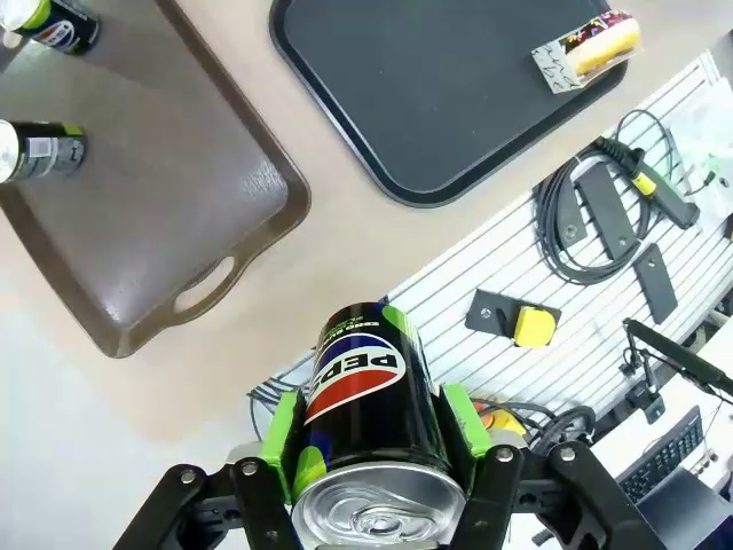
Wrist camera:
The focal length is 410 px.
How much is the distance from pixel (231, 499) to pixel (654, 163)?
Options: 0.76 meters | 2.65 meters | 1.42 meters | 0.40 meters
0.76 meters

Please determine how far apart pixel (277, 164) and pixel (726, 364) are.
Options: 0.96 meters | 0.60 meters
0.96 meters

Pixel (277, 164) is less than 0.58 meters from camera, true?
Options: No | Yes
Yes

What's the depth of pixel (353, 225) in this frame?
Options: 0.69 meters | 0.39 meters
0.39 meters

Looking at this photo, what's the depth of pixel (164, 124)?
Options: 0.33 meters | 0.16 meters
0.33 meters

